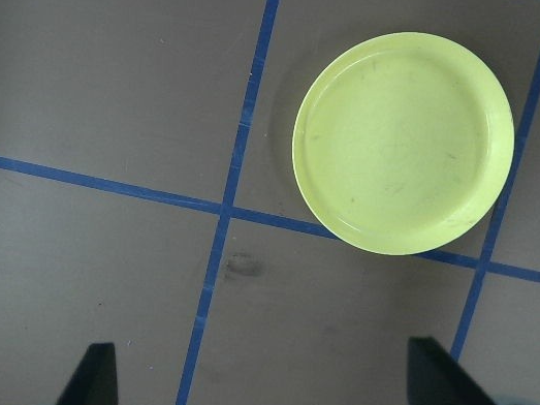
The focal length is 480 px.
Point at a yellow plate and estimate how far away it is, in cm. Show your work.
Pixel: (404, 128)
Endpoints: (292, 143), (512, 143)
Span in pixels = 512 - 292 = 220 px
Actual span: about 18.4 cm
Distance = focal length * actual span / span in pixels = 480 * 18.4 / 220 = 40.1 cm
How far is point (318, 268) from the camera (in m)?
0.428
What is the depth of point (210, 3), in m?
0.395
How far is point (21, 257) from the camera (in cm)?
42.5
